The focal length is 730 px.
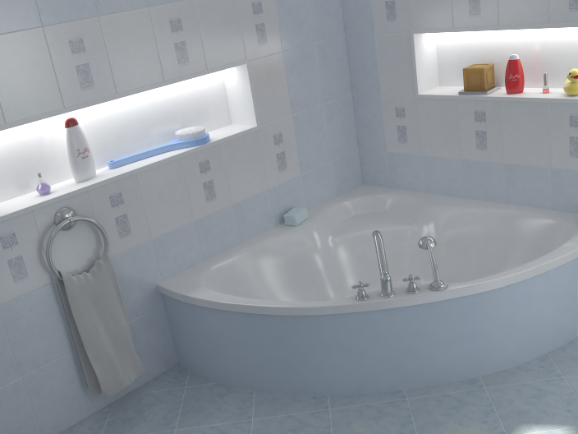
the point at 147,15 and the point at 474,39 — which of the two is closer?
the point at 147,15

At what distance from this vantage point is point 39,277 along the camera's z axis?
305cm

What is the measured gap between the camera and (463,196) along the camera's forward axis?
394 cm

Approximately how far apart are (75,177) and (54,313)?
59 centimetres

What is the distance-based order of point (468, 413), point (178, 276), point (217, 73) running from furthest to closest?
1. point (217, 73)
2. point (178, 276)
3. point (468, 413)

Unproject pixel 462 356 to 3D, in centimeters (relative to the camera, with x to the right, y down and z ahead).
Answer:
(74, 59, 306)

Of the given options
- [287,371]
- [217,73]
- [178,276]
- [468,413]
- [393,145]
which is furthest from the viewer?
[393,145]

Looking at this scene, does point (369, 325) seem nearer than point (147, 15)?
Yes

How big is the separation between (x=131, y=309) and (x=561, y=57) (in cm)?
237

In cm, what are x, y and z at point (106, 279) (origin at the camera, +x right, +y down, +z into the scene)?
(-80, 28, 320)

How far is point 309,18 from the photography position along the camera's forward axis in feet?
12.9

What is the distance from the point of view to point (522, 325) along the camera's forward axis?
10.1 ft

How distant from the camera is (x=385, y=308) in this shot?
296 centimetres

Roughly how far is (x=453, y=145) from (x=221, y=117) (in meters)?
1.24

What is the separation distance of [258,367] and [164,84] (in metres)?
1.35

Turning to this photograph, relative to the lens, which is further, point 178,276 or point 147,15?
point 178,276

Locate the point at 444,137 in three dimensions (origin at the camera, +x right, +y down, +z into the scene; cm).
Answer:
(84, -42, 391)

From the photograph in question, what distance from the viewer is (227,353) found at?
3.29 m

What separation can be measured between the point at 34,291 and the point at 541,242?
2.36 m

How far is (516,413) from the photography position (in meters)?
2.83

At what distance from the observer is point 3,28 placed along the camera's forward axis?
111 inches

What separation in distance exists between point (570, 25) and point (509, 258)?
3.77 ft

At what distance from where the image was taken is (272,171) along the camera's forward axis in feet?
12.8
